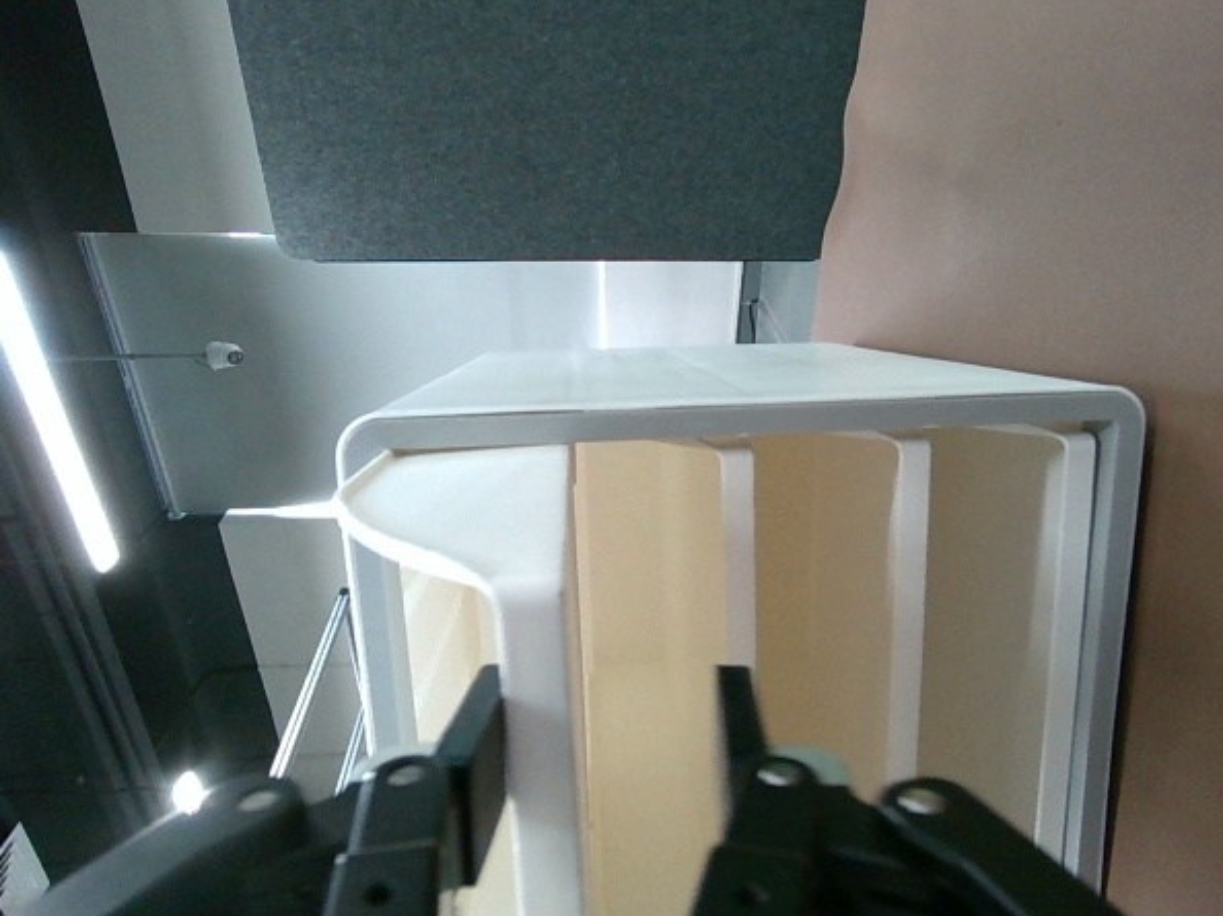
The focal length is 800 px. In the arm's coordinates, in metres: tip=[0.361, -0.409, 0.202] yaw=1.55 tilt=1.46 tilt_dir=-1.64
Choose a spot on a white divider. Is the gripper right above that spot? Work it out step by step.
White divider: at (1014, 486)
Where the gripper would land: (615, 736)
Error right in the image ≈ -0.143 m, after correcting for the viewing angle (in raw pixels, the point is right of the landing spot)
Error up in the image ≈ 0.031 m
Image right, in the arm's axes = (cos(yaw), sin(yaw)) = (cos(1.55), sin(1.55)) = (0.021, 1.000)
Image up, in the arm's axes = (-sin(yaw), cos(yaw)) = (-1.000, 0.021)
Move = error right · image right + error up · image up = -0.143 · (0.021, 1.000) + 0.031 · (-1.000, 0.021) = (-0.034, -0.142) m
Target = tip + move = (0.361, -0.409) + (-0.034, -0.142) = (0.327, -0.551) m
Distance to move = √((-0.034)² + (-0.142)²) = 0.146 m
Lined up (within 0.02 m)? 0.146 ≥ 0.02, so no
